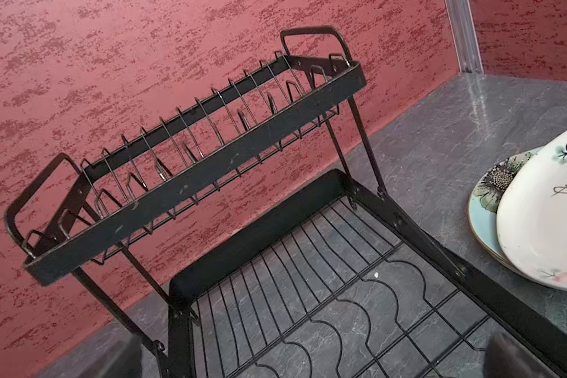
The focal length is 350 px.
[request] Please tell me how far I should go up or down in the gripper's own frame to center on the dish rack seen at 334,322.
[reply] Down: 225 millimeters
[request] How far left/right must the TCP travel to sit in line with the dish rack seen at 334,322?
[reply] Right: 27 millimeters
